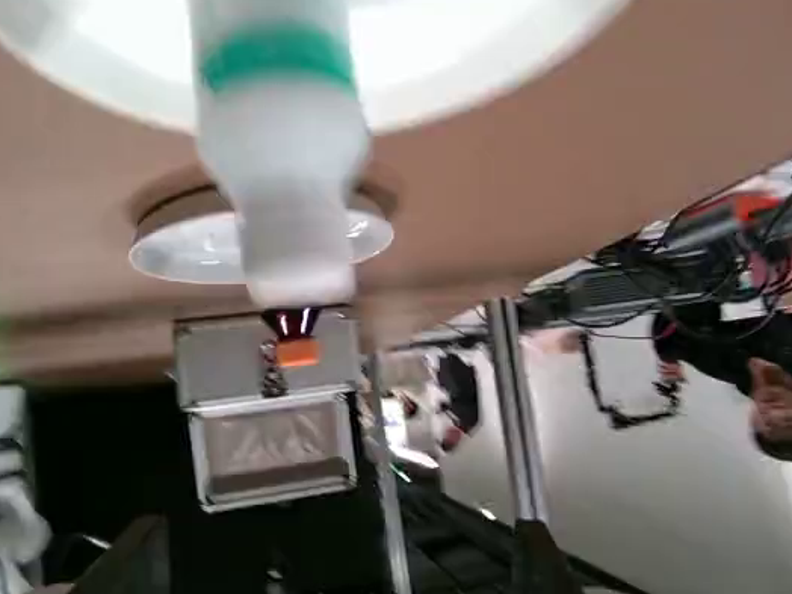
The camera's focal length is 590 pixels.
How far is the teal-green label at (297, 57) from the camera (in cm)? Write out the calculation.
Physical size ≈ 3.7 cm
Endpoints: (204, 57), (349, 57)
Apparent size = 349 - 204 = 145 px
Depth = focal length * physical size / apparent size = 590 * 3.7 / 145 = 15.1 cm
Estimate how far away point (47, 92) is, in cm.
22.5
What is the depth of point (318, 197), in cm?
15.0
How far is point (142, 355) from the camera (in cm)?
112.7
